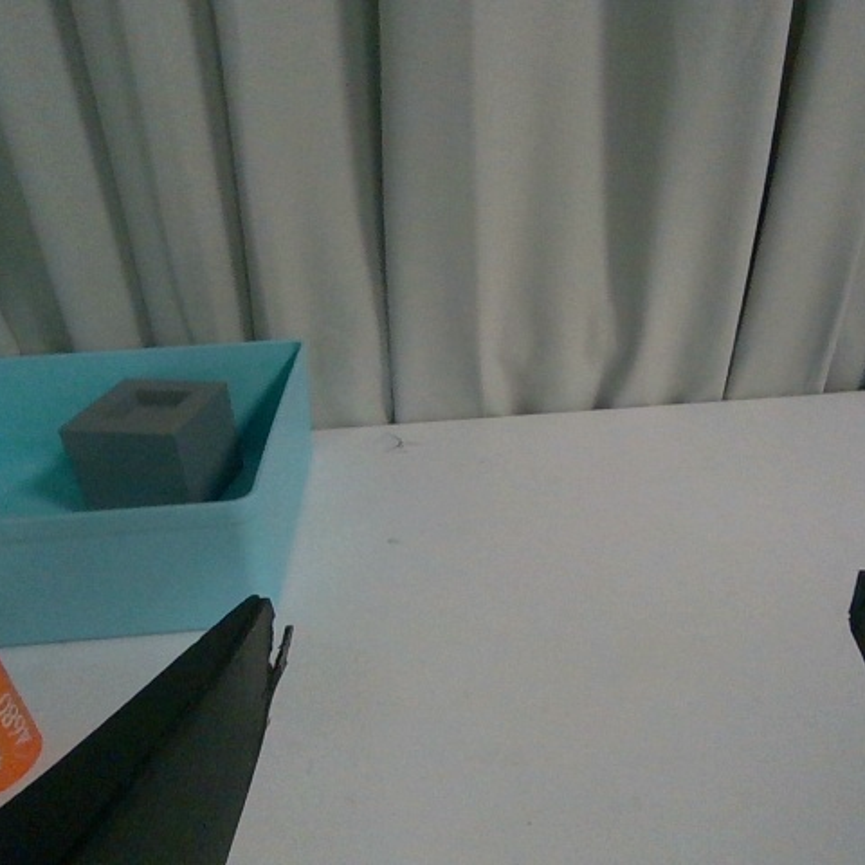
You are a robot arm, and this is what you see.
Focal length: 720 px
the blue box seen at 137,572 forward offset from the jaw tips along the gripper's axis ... 0.252 m
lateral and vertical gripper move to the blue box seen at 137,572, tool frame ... 0.211 m left / 0.211 m down
